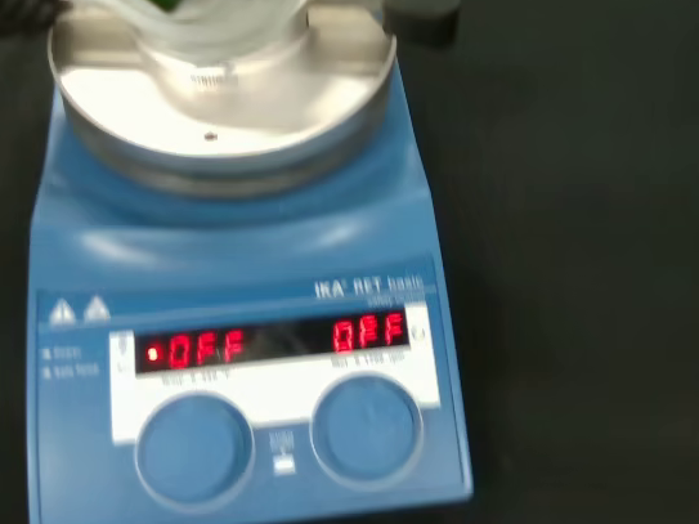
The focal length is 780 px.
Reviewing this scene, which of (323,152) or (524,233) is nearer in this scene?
(323,152)

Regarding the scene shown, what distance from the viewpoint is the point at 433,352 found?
11.92 inches

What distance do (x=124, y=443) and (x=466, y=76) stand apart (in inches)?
10.85

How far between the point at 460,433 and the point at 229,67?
16.7 centimetres

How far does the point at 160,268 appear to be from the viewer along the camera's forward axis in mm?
307

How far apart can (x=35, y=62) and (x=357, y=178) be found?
0.715 ft

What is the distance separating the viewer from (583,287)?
371 mm

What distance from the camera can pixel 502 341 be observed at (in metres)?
0.354

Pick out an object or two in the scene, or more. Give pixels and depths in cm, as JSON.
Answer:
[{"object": "lit red display", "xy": [273, 346], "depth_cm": 29.9}]

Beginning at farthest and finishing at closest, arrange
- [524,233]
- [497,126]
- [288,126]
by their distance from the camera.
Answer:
[497,126] > [524,233] > [288,126]

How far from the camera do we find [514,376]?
1.133ft

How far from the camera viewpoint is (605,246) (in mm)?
384

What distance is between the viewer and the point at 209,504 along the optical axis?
28.1 centimetres

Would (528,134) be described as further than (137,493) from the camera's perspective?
Yes

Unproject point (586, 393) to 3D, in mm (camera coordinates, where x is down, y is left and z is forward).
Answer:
(57, -103, 342)

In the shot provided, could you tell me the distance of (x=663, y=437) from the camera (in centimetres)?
33.3

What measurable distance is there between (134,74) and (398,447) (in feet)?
0.597

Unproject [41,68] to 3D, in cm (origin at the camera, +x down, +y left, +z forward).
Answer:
(-10.6, 16.7, 43.4)
